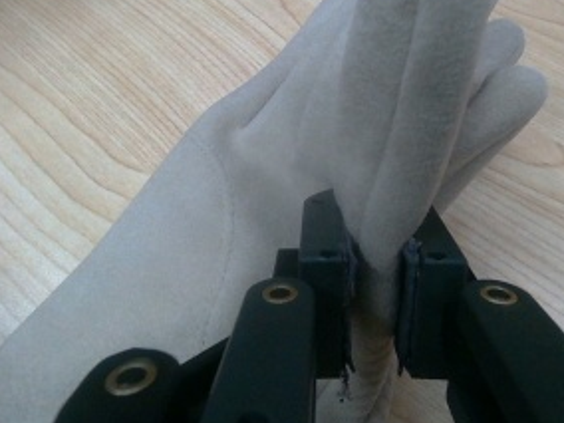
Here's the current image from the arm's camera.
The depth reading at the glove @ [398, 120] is 73 mm.
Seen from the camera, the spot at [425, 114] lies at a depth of 71 mm.
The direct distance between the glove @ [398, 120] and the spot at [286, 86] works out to 87 mm.
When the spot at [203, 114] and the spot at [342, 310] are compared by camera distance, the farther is the spot at [203, 114].
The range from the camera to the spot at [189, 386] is 63 mm.
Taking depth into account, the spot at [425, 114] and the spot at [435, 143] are 6 mm apart.
